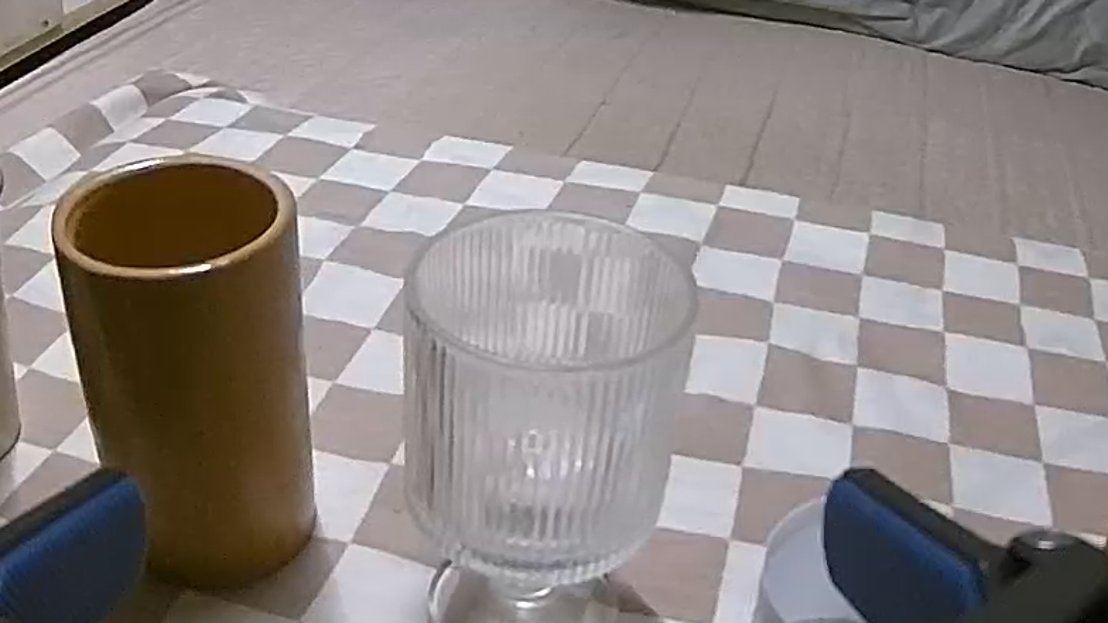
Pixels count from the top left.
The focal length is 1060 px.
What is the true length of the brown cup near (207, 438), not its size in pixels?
about 13.6 cm
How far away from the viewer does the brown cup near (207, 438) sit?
about 28.7 cm
